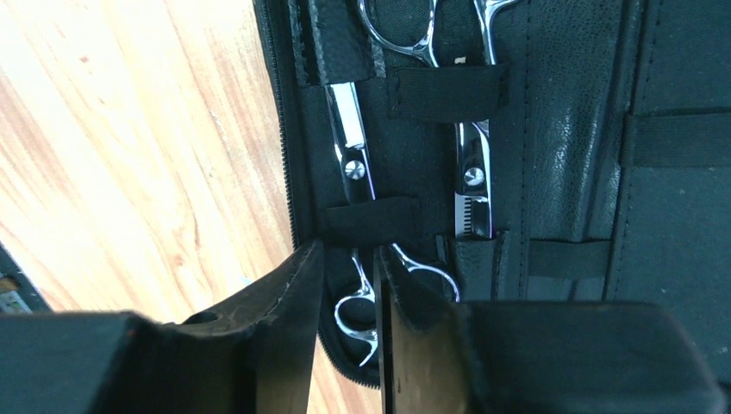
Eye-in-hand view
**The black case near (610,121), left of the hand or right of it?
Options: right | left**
right

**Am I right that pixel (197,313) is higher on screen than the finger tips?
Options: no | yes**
no

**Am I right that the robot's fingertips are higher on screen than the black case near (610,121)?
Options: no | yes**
no

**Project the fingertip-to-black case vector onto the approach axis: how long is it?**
21 mm

